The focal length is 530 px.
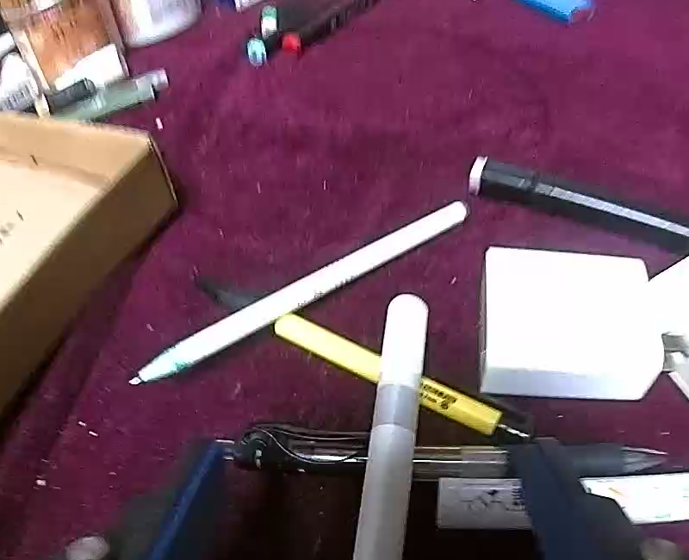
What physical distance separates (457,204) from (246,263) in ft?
0.299

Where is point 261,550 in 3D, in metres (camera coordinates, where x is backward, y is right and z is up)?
(-0.141, -0.026, -0.080)

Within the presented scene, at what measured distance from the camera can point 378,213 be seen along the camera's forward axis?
0.744ft

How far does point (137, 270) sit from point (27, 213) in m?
0.095

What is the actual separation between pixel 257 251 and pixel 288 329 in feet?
0.163

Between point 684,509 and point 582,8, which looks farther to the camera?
point 582,8

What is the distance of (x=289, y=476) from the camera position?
0.512 feet

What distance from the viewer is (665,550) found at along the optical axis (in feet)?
0.211

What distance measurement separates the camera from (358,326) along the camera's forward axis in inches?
7.49

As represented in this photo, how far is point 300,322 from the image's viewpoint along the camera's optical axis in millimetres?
183

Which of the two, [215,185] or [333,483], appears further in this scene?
[215,185]

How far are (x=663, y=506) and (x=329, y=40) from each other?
0.340 meters

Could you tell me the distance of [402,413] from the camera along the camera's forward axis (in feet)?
0.472

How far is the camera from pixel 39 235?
238 mm

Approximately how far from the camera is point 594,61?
1.007 feet

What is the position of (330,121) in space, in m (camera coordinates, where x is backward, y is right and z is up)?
(-0.276, -0.008, 0.085)

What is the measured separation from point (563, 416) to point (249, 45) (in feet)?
0.985

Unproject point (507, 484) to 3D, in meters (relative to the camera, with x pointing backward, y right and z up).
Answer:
(-0.132, 0.044, -0.056)

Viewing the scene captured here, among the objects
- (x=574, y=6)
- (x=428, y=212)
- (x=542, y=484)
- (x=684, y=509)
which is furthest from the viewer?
(x=574, y=6)

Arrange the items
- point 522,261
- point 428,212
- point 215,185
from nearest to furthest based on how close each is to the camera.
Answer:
point 522,261, point 428,212, point 215,185

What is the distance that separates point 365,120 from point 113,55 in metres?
0.201

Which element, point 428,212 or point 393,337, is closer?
point 393,337

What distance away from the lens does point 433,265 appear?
0.205 m
